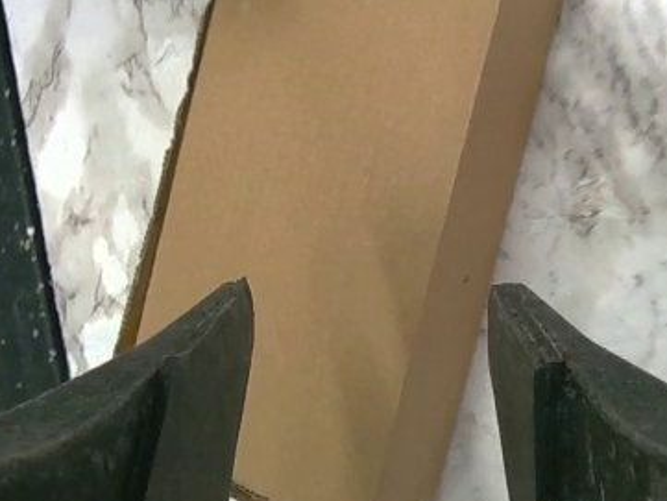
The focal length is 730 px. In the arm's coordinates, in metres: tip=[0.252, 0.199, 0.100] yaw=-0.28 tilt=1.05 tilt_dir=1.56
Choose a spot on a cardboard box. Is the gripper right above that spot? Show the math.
Cardboard box: at (359, 109)
Spot straight below the gripper: (448, 293)
Gap right in the picture ≈ -0.022 m
Gap up in the picture ≈ 0.050 m
Picture right, in the arm's axes = (cos(yaw), sin(yaw)) = (cos(-0.28), sin(-0.28)) = (0.961, -0.276)
Picture up, in the arm's axes = (-sin(yaw), cos(yaw)) = (0.276, 0.961)
Move = gap right × picture right + gap up × picture up = -0.022 × (0.961, -0.276) + 0.050 × (0.276, 0.961) = (-0.007, 0.054) m
New position = tip + move = (0.252, 0.199) + (-0.007, 0.054) = (0.245, 0.253) m
Distance to move = √((-0.007)² + 0.054²) = 0.054 m
Lined up (within 0.02 m)? 0.054 ≥ 0.02, so no
